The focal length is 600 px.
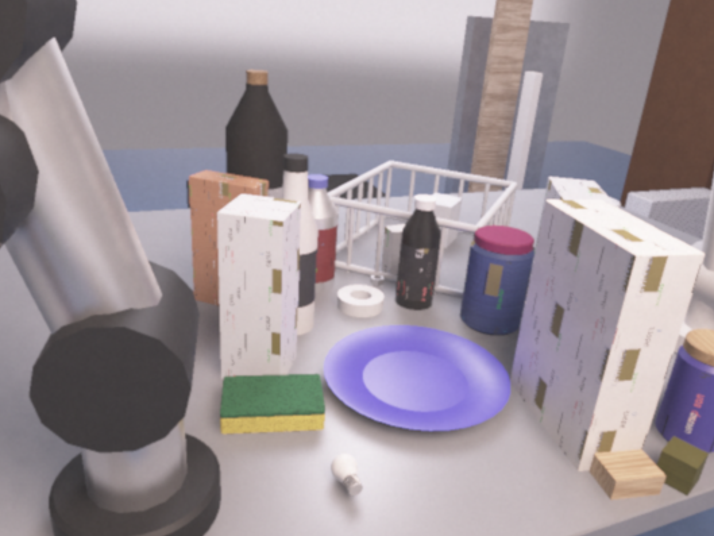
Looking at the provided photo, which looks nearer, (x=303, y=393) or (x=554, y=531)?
(x=554, y=531)

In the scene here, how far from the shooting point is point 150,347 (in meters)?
0.393

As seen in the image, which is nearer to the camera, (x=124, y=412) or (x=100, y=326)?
(x=100, y=326)

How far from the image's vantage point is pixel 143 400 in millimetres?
408

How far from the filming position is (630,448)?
593 mm

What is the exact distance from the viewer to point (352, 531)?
1.657 ft

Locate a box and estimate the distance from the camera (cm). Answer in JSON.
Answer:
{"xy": [258, 285], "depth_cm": 63.8}

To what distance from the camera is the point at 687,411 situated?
0.611 metres

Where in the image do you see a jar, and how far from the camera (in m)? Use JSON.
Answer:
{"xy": [703, 389], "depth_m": 0.596}

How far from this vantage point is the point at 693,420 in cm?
61.0

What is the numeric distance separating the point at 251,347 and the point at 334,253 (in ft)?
0.919

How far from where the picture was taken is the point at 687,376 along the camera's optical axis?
0.605 meters

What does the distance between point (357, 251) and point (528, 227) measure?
0.415 m

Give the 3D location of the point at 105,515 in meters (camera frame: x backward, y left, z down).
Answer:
(-0.460, 0.191, 0.187)

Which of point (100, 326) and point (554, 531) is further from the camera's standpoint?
point (554, 531)

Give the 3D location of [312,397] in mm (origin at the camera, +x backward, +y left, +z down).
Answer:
(-629, 47, 135)

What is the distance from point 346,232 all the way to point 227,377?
0.482 metres

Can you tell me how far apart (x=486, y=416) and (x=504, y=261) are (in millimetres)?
226

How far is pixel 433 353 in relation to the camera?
30.21 inches
